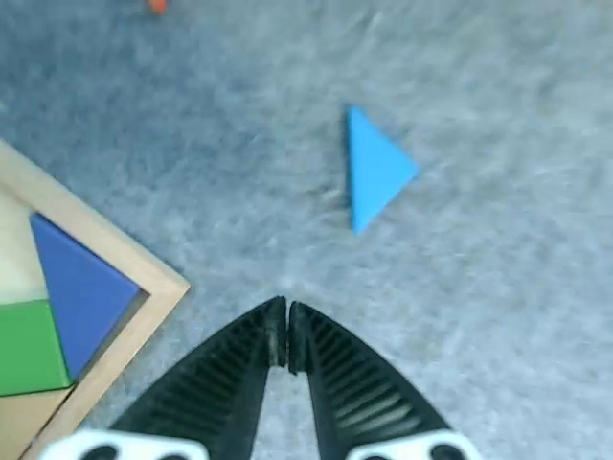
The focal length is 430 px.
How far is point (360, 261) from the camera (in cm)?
17.6
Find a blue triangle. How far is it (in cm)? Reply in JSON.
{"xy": [381, 168], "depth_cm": 16.1}
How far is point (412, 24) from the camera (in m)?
0.161
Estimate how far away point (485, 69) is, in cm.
16.5
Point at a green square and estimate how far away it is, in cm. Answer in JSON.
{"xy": [33, 366], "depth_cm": 17.0}
